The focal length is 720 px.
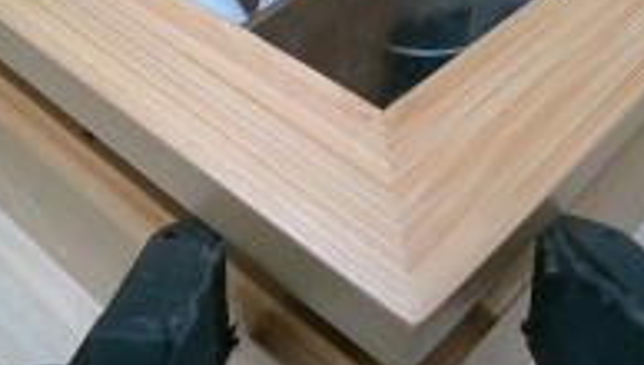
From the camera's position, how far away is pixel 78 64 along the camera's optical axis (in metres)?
0.09

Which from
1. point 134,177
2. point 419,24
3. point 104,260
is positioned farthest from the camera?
point 419,24

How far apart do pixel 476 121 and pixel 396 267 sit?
0.99 inches

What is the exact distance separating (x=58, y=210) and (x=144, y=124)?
0.08 m

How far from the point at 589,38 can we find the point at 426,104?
29 mm

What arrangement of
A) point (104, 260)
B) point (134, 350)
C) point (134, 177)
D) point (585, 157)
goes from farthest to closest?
1. point (104, 260)
2. point (134, 177)
3. point (585, 157)
4. point (134, 350)

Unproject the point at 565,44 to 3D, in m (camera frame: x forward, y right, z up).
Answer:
(0.102, 0.034, 0.019)

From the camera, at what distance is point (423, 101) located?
93mm

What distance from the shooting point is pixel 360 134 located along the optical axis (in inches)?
3.47

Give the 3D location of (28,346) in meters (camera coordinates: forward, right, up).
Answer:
(0.192, -0.079, -0.044)

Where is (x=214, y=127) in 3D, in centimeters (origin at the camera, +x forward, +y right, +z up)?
(8.7, -1.3, 0.7)

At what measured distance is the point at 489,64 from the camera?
0.323ft

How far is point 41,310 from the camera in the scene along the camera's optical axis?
0.653ft

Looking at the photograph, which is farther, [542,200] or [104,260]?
[104,260]

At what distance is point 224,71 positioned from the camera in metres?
0.09

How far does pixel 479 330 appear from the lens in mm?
93

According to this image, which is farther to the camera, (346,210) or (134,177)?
(134,177)

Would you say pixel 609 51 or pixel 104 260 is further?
pixel 104 260

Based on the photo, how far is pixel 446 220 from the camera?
0.08 m

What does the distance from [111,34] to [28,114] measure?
43 millimetres

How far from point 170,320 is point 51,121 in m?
0.07

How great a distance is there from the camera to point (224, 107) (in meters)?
0.09
